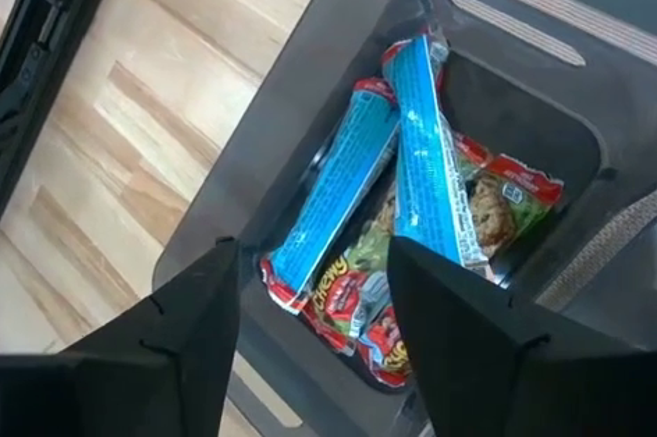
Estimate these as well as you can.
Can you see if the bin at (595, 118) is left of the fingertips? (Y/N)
N
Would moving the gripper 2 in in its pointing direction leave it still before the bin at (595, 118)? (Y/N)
Y
